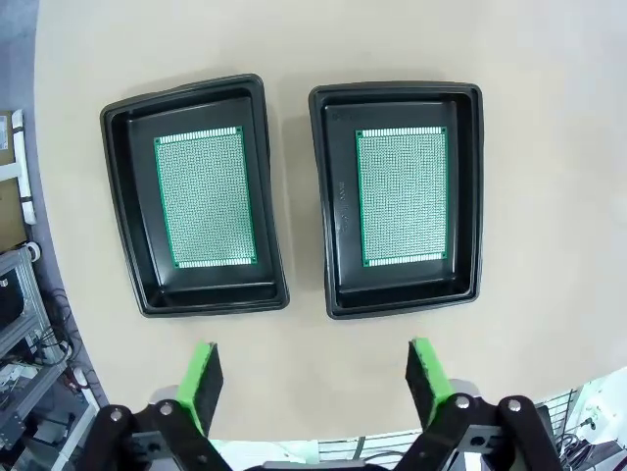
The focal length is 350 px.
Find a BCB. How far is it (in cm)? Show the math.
Pixel: (204, 199)
Edge pixels: (197, 131), (212, 266)
Apparent size = √((212 - 197)² + (266 - 131)²) = 136 px
Real size ≈ 12.0 cm
Distance = focal length × real size / apparent size = 350 × 12.0 / 136 = 30.9 cm
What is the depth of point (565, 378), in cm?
37.6
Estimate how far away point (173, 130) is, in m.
0.276
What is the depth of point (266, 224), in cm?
27.4
